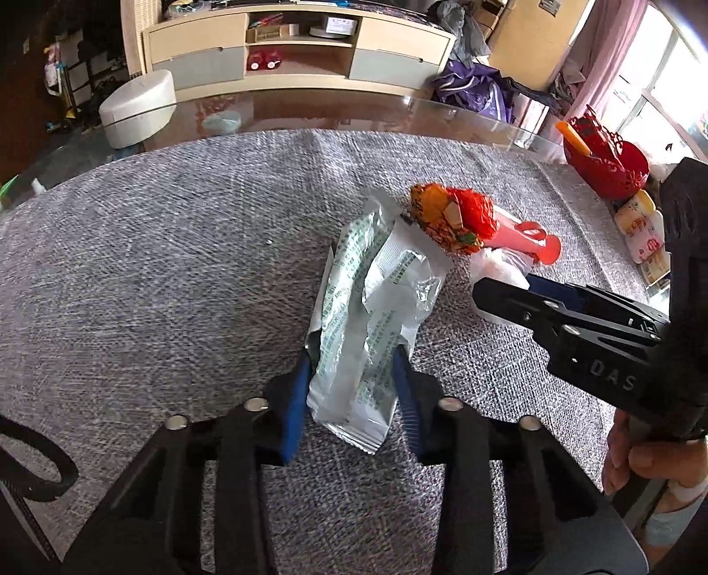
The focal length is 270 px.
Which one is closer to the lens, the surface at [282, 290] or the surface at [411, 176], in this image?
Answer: the surface at [282, 290]
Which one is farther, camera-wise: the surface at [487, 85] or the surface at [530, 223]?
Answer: the surface at [487, 85]
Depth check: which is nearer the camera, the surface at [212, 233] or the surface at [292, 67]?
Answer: the surface at [212, 233]
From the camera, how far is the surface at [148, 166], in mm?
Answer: approx. 169 millimeters
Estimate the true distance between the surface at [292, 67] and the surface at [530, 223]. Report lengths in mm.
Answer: approx. 1385 millimeters
